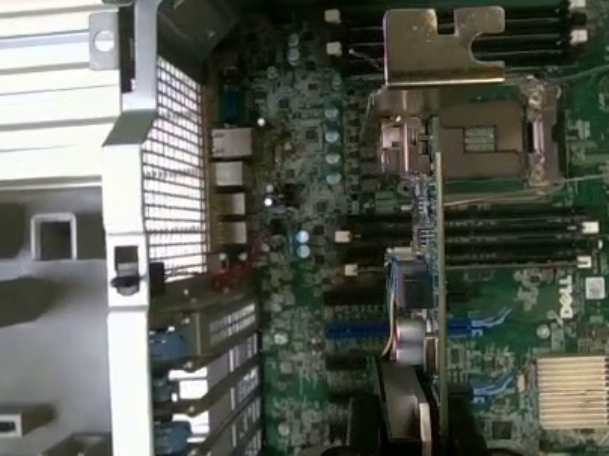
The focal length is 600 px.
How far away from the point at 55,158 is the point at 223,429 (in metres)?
0.238

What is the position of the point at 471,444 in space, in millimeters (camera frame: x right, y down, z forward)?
(33, 43, 113)

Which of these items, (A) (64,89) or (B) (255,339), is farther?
(A) (64,89)

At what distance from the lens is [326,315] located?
0.376 m

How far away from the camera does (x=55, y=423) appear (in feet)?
1.379

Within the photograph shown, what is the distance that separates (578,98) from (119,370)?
29.6 centimetres

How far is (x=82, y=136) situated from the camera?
1.413 ft

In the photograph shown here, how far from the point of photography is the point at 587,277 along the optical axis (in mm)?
346

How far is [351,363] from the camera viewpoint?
1.218 ft

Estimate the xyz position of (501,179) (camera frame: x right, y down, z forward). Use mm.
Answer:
(121, -30, 355)

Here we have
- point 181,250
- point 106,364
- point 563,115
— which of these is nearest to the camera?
point 181,250

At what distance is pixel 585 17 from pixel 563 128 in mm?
65

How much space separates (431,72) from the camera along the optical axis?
0.120 meters

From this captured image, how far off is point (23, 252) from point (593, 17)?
0.406m

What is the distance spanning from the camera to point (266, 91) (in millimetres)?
385

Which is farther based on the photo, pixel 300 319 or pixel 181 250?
pixel 300 319

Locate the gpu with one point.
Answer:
(436, 244)

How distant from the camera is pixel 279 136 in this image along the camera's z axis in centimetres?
38.2
